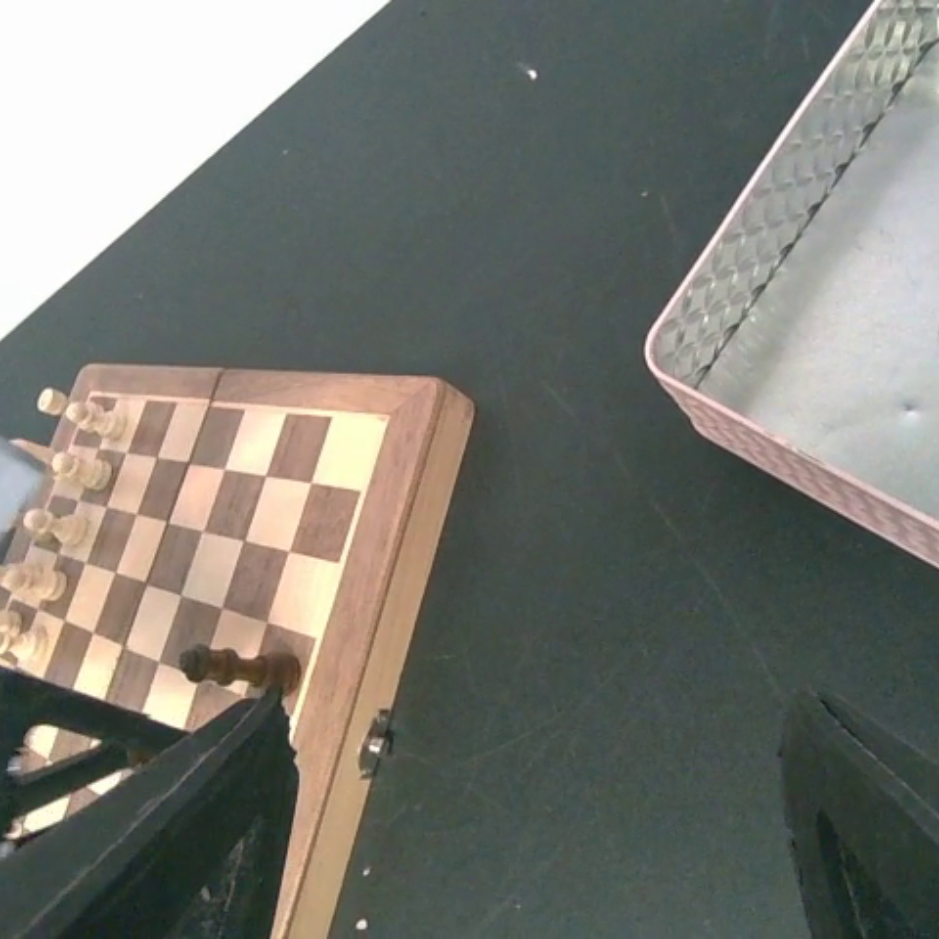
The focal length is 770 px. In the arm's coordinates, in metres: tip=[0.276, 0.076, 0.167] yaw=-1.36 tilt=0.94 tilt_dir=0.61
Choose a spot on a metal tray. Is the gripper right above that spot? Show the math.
Metal tray: at (906, 327)
Spot straight below the gripper: (793, 764)
Error right in the image ≈ 0.054 m
Error up in the image ≈ 0.134 m
Image right, in the arm's axes = (cos(yaw), sin(yaw)) = (cos(-1.36), sin(-1.36)) = (0.209, -0.978)
Image up, in the arm's axes = (-sin(yaw), cos(yaw)) = (0.978, 0.209)
Move = error right × image right + error up × image up = 0.054 × (0.209, -0.978) + 0.134 × (0.978, 0.209) = (0.142, -0.025) m
Goal = tip + move = (0.276, 0.076) + (0.142, -0.025) = (0.418, 0.051) m
Distance to move = √(0.142² + (-0.025)²) = 0.144 m
Lined up (within 0.02 m)? 0.144 ≥ 0.02, so no
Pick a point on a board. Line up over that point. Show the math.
Board: at (268, 517)
Spot straight below the gripper: (793, 764)
Error right in the image ≈ -0.205 m
Error up in the image ≈ 0.104 m
Image right, in the arm's axes = (cos(yaw), sin(yaw)) = (cos(-1.36), sin(-1.36)) = (0.209, -0.978)
Image up, in the arm's axes = (-sin(yaw), cos(yaw)) = (0.978, 0.209)
Move = error right × image right + error up × image up = -0.205 × (0.209, -0.978) + 0.104 × (0.978, 0.209) = (0.059, 0.222) m
Goal = tip + move = (0.276, 0.076) + (0.059, 0.222) = (0.335, 0.298) m
Distance to move = √(0.059² + 0.222²) = 0.230 m
Lined up before the move (within 0.02 m)? 0.230 ≥ 0.02, so no
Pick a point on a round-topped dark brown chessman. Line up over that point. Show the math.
Round-topped dark brown chessman: at (276, 670)
Spot straight below the gripper: (793, 764)
Error right in the image ≈ -0.181 m
Error up in the image ≈ 0.036 m
Image right, in the arm's axes = (cos(yaw), sin(yaw)) = (cos(-1.36), sin(-1.36)) = (0.209, -0.978)
Image up, in the arm's axes = (-sin(yaw), cos(yaw)) = (0.978, 0.209)
Move = error right × image right + error up × image up = -0.181 × (0.209, -0.978) + 0.036 × (0.978, 0.209) = (-0.003, 0.185) m
Goal = tip + move = (0.276, 0.076) + (-0.003, 0.185) = (0.273, 0.261) m
Distance to move = √((-0.003)² + 0.185²) = 0.185 m
Lined up before the move (within 0.02 m)? 0.185 ≥ 0.02, so no
